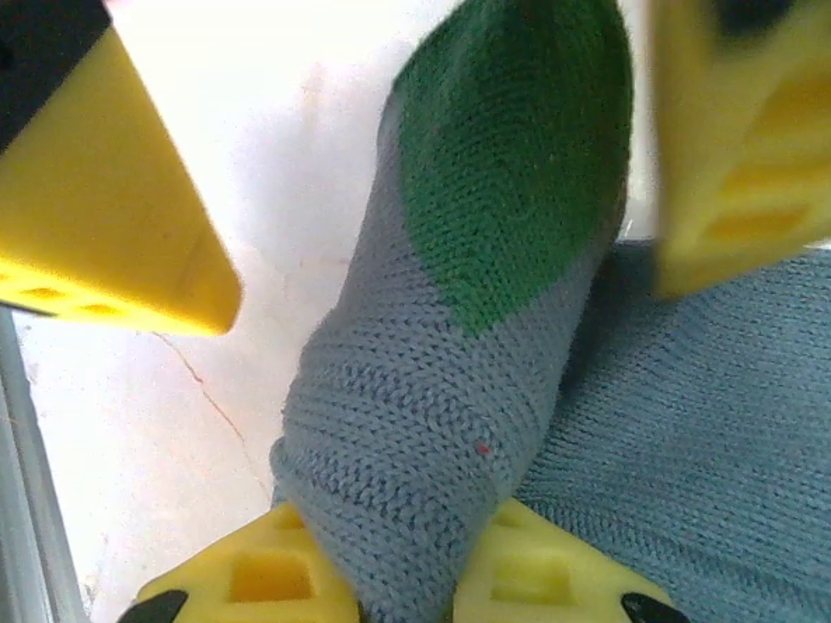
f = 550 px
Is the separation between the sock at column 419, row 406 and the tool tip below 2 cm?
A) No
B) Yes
A) No
